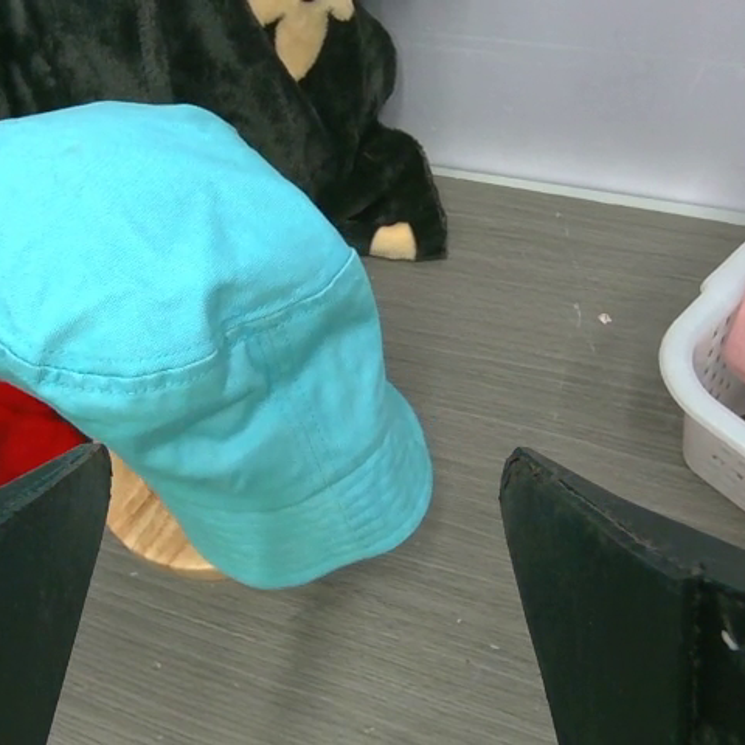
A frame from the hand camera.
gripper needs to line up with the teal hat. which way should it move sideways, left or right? Left.
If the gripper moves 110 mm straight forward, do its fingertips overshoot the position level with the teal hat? Yes.
